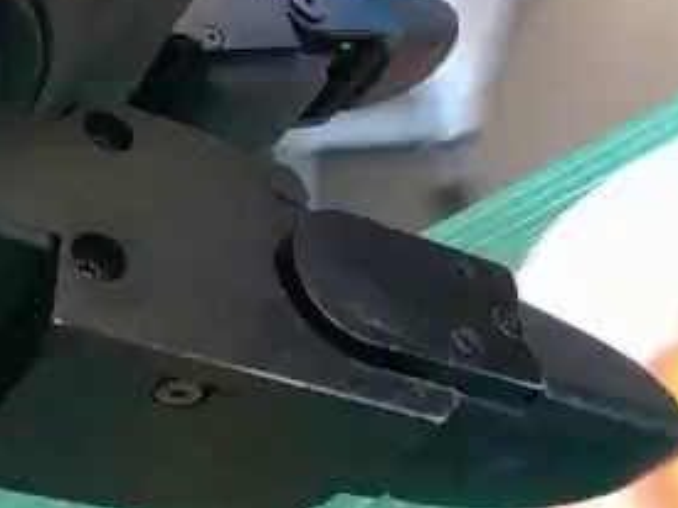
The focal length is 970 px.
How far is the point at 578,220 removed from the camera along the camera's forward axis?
12.57 inches

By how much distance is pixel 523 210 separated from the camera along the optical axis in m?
0.481

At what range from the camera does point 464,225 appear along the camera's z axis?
1.598 ft

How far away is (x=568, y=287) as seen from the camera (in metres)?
0.308
